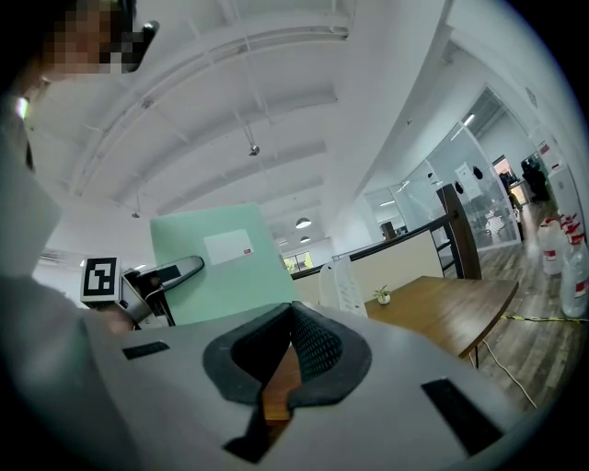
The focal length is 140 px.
Calculate the distance from the file holder at <342, 288> to the folder at <222, 268>. Reply in plain English.

The Euclidean distance from the file holder at <342, 288> to the folder at <222, 268> measures 0.36 m.

Give the depth of the file holder at <342, 288> relative to the camera. Reply in plain English.

The camera sees the file holder at <342, 288> at a depth of 0.42 m.

Not the pixel distance, the real one: how far is the surface at <262, 124> from the surface at <297, 123>? Reply in plain English.

The straight-line distance between the surface at <262, 124> and the surface at <297, 123> is 0.77 m.

Which is at less depth: the folder at <222, 268> or the surface at <274, 145>? Reply in plain English.

Of the folder at <222, 268> and the surface at <274, 145>, the lower depth value goes to the folder at <222, 268>.

